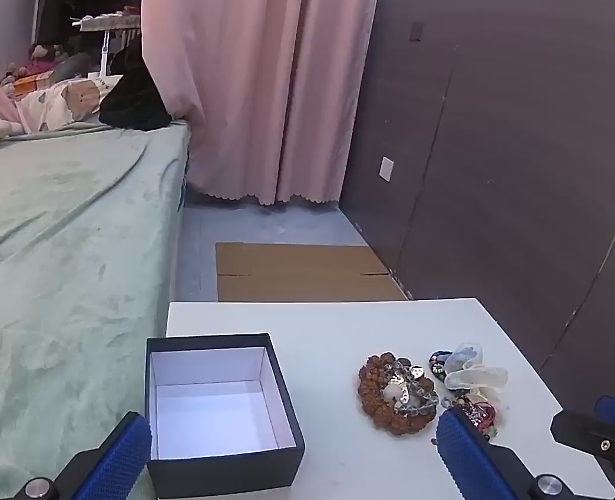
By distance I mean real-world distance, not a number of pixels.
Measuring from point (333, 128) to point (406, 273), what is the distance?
78.9 cm

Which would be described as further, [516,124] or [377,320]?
[516,124]

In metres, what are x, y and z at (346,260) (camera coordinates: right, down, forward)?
(0.160, 0.044, 1.505)

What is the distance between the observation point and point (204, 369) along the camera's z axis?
295 millimetres

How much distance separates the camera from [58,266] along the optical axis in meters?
0.434

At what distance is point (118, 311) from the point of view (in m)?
0.378

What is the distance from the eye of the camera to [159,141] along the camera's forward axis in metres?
1.112

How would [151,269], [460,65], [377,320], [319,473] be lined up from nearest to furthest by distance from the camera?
[319,473] → [377,320] → [151,269] → [460,65]

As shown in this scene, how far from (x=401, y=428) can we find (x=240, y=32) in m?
1.605

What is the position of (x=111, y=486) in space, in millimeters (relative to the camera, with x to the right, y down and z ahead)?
(-48, 55, 64)

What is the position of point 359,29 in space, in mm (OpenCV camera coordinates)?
(251, -1064, 1487)

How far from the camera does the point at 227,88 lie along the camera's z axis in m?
1.496

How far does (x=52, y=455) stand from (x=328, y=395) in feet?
0.854

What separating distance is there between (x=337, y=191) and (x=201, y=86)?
2.866 ft

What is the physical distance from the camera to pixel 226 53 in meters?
1.426

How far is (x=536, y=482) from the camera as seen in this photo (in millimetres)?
55

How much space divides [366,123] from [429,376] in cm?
152.3

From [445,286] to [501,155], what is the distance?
0.461 meters

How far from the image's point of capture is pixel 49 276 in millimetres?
411

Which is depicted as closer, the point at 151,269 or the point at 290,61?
the point at 151,269

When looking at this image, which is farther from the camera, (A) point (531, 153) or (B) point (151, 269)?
(A) point (531, 153)

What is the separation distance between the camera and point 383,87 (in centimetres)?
151.1

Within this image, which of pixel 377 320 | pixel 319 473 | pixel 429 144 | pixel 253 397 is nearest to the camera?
pixel 319 473
